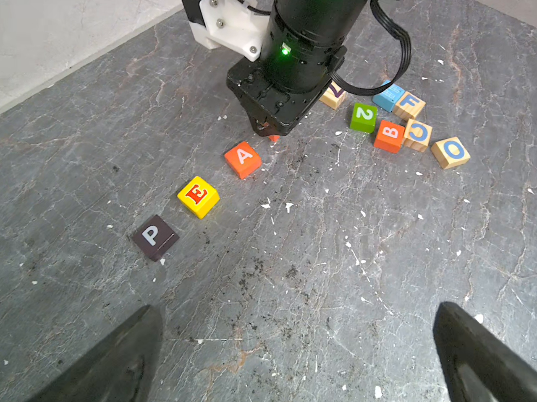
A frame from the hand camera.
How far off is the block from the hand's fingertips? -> 23.4 cm
